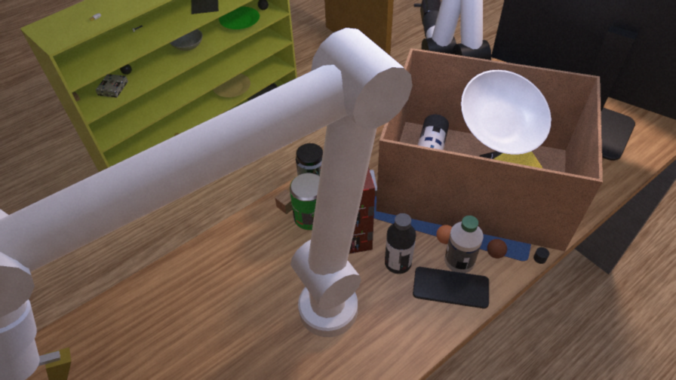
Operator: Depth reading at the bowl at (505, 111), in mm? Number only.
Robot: 1135
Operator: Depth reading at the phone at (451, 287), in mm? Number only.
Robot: 1056
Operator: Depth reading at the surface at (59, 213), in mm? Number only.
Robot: 569
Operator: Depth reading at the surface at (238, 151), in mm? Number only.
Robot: 604
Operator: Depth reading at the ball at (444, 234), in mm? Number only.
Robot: 1103
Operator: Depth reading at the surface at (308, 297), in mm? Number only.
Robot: 1020
